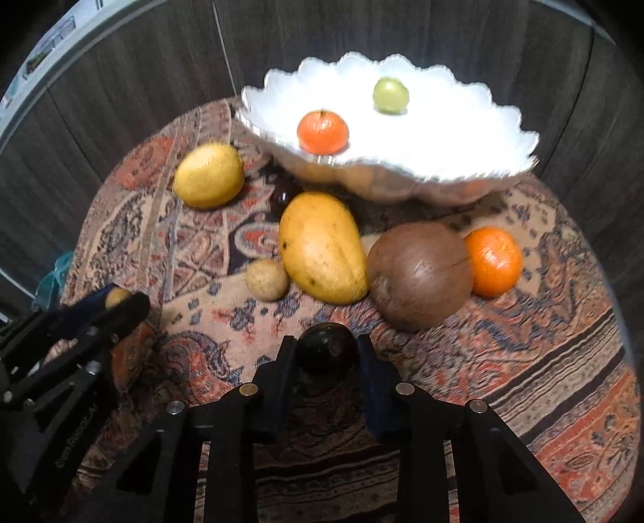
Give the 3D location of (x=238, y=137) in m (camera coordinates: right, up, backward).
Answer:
(-0.105, 0.168, -0.252)

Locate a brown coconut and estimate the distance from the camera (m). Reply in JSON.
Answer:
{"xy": [419, 276], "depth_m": 0.108}

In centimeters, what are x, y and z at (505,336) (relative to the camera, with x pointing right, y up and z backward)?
(11.9, -4.0, -12.9)

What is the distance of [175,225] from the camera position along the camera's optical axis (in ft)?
0.623

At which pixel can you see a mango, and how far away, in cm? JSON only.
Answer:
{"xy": [322, 252], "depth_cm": 13.4}

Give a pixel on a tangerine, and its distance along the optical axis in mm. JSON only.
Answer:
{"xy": [323, 131], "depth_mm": 186}

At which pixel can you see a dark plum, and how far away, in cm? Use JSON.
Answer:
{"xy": [327, 356], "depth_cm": 10.5}

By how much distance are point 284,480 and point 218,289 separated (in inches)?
5.02

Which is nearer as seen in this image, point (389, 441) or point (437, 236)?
point (389, 441)

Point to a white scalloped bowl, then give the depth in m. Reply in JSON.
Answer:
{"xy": [403, 169], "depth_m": 0.110}

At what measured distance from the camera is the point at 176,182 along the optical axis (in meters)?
0.167

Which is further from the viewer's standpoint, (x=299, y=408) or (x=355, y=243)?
(x=355, y=243)

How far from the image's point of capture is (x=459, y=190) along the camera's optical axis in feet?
0.405

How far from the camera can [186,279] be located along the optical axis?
0.163 metres

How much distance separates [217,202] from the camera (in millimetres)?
184

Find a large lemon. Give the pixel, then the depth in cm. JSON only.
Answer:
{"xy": [208, 175], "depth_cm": 16.3}

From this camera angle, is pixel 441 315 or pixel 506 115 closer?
pixel 441 315

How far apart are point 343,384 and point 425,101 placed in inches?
13.14

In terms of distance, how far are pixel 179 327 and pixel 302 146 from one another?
183mm

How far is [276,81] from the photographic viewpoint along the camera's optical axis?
8.44 inches

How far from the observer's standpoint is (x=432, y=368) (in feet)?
0.416

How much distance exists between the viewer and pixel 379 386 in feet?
0.263
